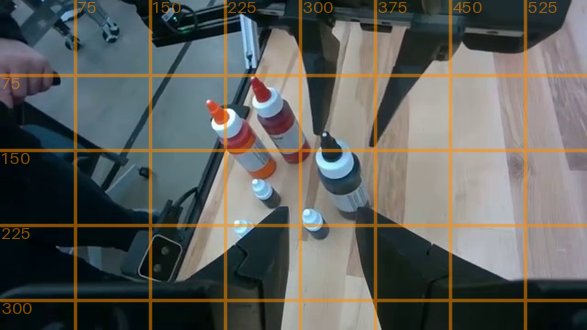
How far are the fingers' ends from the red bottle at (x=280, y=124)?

0.199m

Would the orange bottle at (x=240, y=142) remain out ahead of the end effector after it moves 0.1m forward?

yes

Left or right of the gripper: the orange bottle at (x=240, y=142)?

left

